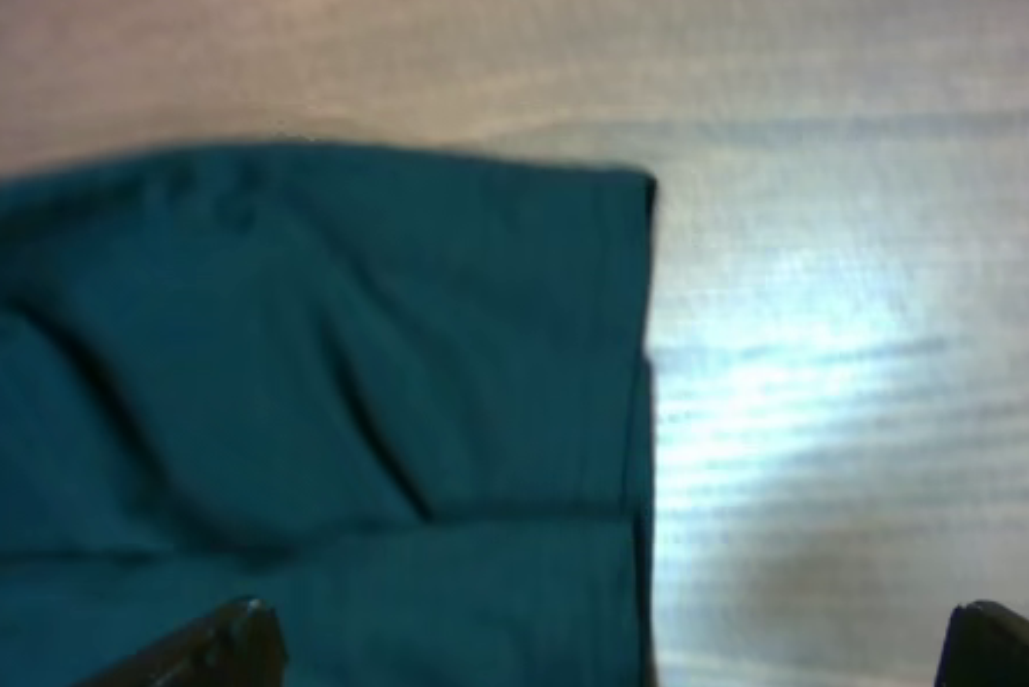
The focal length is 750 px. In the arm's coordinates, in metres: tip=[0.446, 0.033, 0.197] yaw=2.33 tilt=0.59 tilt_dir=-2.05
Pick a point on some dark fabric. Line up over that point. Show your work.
Dark fabric: at (264, 371)
Where the gripper would land: (725, 516)
Error right in the image ≈ -0.211 m
Error up in the image ≈ 0.062 m
Image right, in the arm's axes = (cos(yaw), sin(yaw)) = (cos(2.33), sin(2.33)) = (-0.688, 0.725)
Image up, in the arm's axes = (-sin(yaw), cos(yaw)) = (-0.725, -0.688)
Move = error right · image right + error up · image up = -0.211 · (-0.688, 0.725) + 0.062 · (-0.725, -0.688) = (0.100, -0.196) m
New position = tip + move = (0.446, 0.033) + (0.100, -0.196) = (0.546, -0.163) m
Length of the move = √(0.100² + (-0.196)²) = 0.220 m
Lined up already (within 0.02 m)? 0.220 ≥ 0.02, so no
